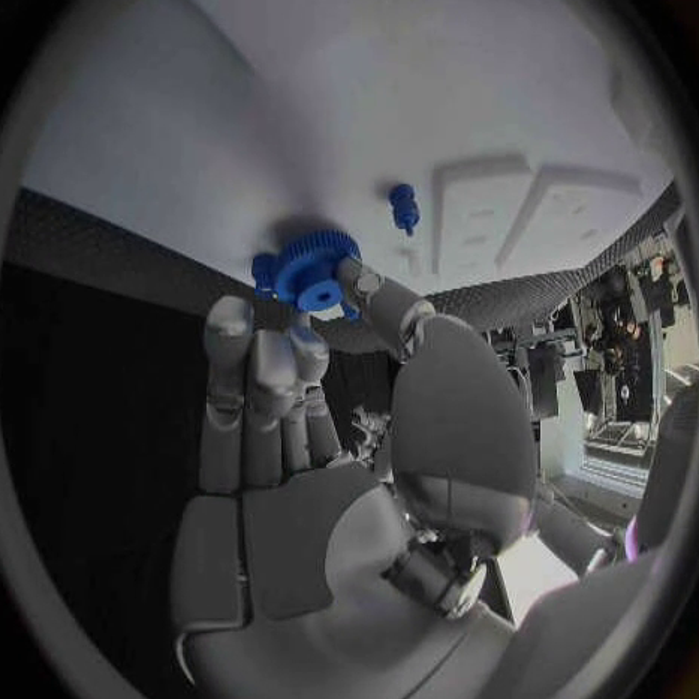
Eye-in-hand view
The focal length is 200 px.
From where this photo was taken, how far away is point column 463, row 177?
About 7.6cm.
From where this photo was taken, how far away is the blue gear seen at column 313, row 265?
About 11.5cm.
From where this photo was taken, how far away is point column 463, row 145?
About 6.4cm.
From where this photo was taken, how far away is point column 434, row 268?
About 17.4cm.
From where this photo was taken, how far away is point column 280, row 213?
About 9.7cm.
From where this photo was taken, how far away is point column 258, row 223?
About 10.1cm.
